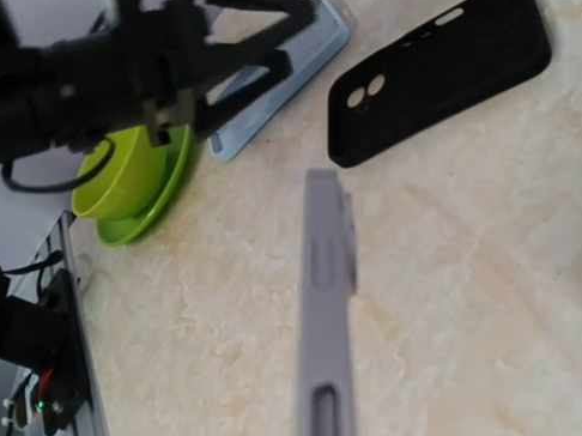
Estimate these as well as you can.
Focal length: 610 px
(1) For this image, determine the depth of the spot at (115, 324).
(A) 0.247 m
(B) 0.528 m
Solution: B
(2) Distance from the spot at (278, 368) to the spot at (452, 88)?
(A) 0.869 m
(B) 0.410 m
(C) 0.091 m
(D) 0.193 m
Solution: D
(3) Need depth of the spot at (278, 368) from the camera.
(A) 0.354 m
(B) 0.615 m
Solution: A
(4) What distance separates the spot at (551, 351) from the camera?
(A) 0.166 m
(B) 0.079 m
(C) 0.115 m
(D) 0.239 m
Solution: D
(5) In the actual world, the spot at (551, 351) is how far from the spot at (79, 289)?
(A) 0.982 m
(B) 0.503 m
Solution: B
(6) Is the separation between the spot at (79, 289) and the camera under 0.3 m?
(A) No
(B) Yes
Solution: A
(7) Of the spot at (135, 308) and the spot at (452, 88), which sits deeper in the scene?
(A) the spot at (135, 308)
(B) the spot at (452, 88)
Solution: A
